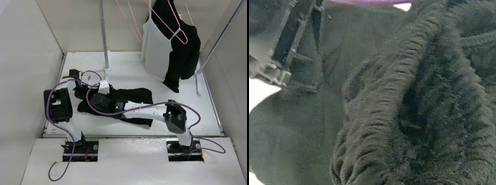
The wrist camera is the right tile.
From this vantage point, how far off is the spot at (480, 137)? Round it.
13 cm
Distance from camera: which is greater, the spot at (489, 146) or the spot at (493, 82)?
the spot at (493, 82)
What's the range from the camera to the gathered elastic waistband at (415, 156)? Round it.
13 cm
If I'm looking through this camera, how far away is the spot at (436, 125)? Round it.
14 cm
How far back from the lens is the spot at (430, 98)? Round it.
14 cm
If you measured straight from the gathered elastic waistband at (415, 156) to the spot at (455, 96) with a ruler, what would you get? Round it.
3 cm
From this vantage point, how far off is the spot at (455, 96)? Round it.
14 cm
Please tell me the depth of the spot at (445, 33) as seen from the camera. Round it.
14 cm
